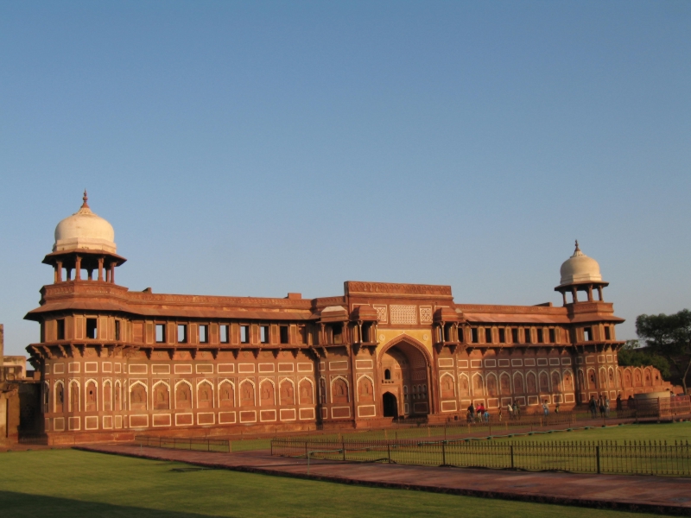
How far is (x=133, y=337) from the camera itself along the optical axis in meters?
38.4

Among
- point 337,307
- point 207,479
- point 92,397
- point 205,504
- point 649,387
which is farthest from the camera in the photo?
point 649,387

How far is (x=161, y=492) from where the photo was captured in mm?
15938

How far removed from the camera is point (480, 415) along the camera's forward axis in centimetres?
4394

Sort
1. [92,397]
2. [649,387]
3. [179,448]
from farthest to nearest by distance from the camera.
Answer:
[649,387] > [92,397] > [179,448]

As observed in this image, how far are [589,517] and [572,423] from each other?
90.4 ft

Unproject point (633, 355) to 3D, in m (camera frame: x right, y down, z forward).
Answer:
(29.18, 9.76, 77.06)

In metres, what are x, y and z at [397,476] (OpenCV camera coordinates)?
(1.13, 4.72, 16.45)

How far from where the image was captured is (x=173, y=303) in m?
40.2

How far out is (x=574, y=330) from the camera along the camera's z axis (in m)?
52.5

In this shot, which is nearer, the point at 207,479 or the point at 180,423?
the point at 207,479

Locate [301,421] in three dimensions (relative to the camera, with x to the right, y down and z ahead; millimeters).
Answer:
(-2478, 9071, 42375)

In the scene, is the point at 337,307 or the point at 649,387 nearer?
the point at 337,307

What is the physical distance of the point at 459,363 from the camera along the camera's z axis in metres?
47.6

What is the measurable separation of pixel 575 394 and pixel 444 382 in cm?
1133

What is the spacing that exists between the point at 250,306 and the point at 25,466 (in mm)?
19562

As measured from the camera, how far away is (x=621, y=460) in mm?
18875

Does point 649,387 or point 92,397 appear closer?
point 92,397

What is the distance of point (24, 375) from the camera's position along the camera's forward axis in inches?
2146

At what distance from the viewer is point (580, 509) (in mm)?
12016

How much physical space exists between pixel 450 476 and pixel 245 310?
89.2 ft

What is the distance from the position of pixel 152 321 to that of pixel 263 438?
343 inches

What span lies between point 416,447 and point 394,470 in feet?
23.0
